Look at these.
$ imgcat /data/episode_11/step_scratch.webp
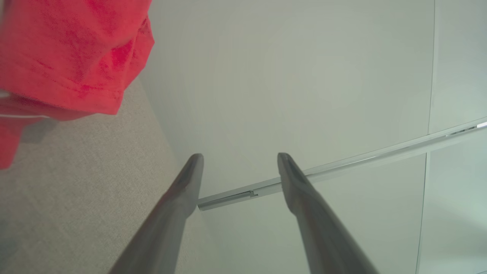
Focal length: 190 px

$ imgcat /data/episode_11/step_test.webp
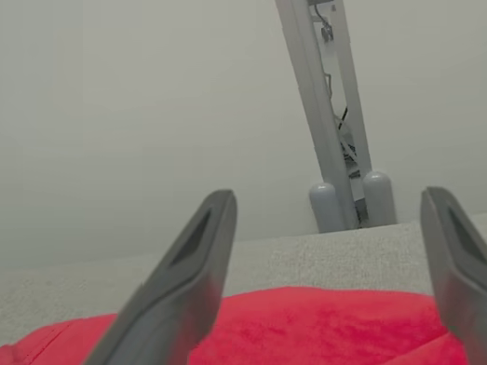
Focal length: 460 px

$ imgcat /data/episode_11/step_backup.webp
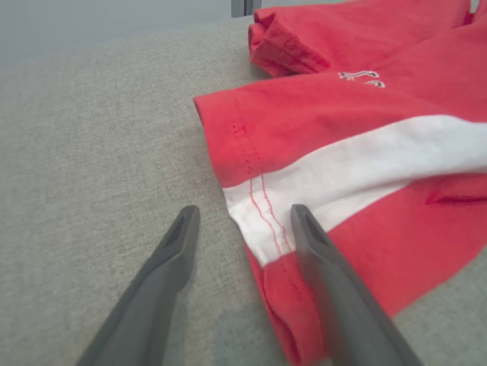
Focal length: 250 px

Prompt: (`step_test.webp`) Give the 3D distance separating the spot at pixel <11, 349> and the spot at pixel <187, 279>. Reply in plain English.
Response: ~24.9 cm

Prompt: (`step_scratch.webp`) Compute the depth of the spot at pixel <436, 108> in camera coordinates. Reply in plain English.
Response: The spot at pixel <436, 108> sits about 65.6 cm away.

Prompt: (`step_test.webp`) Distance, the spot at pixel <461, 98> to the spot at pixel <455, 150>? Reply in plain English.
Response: Somewhere around 7.3 cm.

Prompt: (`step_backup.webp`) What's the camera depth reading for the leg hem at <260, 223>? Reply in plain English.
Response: I'd estimate 9.7 cm.

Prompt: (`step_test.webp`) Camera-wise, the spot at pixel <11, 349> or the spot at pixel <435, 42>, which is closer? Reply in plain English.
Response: The spot at pixel <11, 349>, it seems.

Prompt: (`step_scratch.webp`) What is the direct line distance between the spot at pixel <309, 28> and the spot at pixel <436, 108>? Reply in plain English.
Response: approx 56.4 cm

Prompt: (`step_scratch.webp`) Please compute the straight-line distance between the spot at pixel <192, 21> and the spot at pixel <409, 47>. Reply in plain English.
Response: It comes to 68.2 cm.

